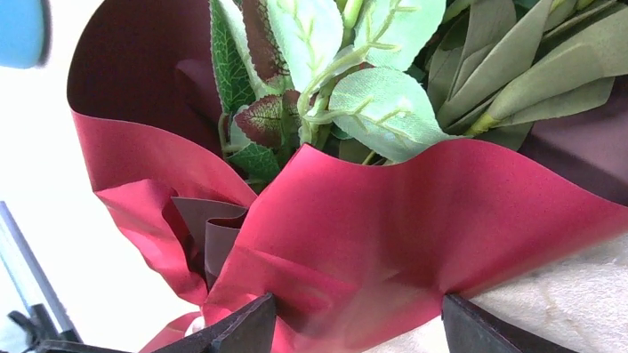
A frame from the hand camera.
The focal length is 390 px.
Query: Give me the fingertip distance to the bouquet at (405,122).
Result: Around 7.2 cm
